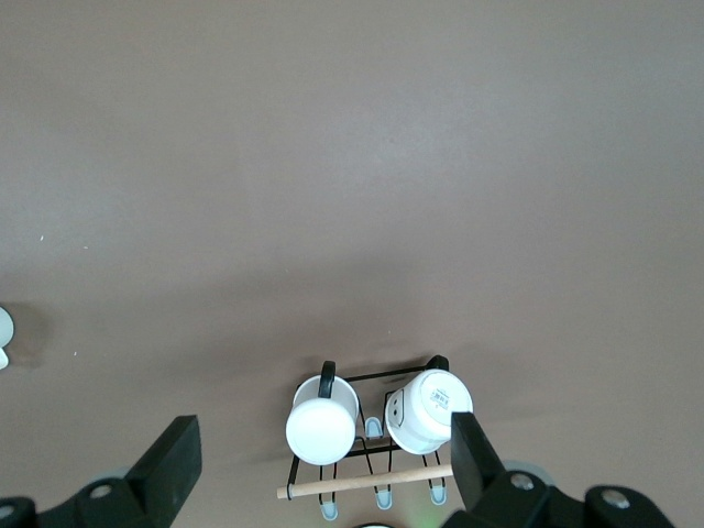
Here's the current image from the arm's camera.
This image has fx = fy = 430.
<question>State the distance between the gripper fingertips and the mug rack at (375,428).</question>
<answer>About 41.0cm</answer>
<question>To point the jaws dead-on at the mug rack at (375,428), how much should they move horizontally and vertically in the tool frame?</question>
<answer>4.1cm right / 19.2cm down</answer>
